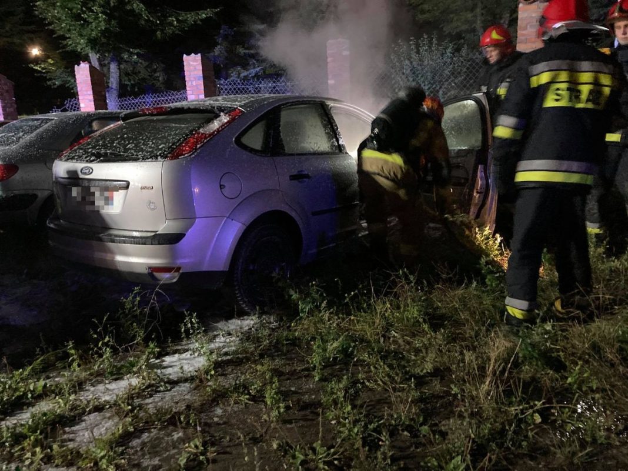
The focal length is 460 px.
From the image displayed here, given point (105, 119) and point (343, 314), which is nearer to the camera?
point (343, 314)

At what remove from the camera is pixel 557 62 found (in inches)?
95.7

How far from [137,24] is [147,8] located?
62 cm

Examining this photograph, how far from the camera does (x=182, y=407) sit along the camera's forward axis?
2295mm

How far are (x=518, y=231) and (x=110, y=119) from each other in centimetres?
495

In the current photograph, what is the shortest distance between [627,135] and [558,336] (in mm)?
1839

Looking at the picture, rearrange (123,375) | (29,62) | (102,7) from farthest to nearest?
(29,62), (102,7), (123,375)

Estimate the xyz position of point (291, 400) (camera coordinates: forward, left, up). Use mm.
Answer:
(2334, 114, -835)

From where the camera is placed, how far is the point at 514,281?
2686 millimetres

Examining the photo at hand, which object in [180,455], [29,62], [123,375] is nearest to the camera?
[180,455]

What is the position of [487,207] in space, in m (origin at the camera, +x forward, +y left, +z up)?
(3.93, -1.47, 0.24)

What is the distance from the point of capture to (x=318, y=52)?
18109 mm

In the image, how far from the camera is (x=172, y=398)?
7.82ft

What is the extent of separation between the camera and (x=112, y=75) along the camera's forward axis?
16000mm

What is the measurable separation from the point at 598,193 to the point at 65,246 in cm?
421

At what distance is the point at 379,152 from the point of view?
3.70 meters

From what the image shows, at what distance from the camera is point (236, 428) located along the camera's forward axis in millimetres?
2125

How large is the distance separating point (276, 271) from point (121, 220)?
1.13 meters

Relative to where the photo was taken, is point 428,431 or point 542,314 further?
point 542,314

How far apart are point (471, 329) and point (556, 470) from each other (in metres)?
1.08

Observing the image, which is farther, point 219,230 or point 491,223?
point 491,223

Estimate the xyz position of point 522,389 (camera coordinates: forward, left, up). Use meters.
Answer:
(2.29, -1.03, -0.76)

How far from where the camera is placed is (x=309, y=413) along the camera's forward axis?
2230 mm
